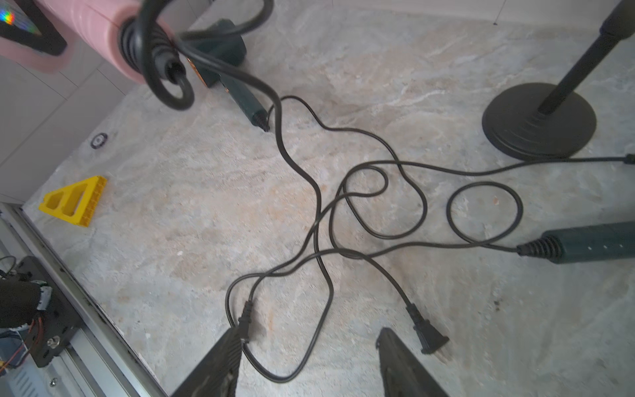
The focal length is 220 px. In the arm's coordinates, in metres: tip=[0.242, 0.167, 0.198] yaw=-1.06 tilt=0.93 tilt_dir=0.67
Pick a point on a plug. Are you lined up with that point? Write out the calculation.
Plug: pixel (245, 317)
Where the gripper would land if it went straight down: (342, 329)
Gap right in the picture ≈ -0.122 m
Gap up in the picture ≈ 0.011 m
Picture right, in the arm's axes = (cos(yaw), sin(yaw)) = (cos(-1.06), sin(-1.06)) = (0.489, -0.872)
Picture up, in the arm's axes = (-sin(yaw), cos(yaw)) = (0.872, 0.489)
Move = gap right × picture right + gap up × picture up = -0.122 × (0.489, -0.872) + 0.011 × (0.872, 0.489) = (-0.050, 0.112) m
Target = tip + move = (0.242, 0.167) + (-0.050, 0.112) = (0.192, 0.279) m
Distance to move = √((-0.050)² + 0.112²) = 0.123 m
Lined up (within 0.02 m)? 0.123 ≥ 0.02, so no
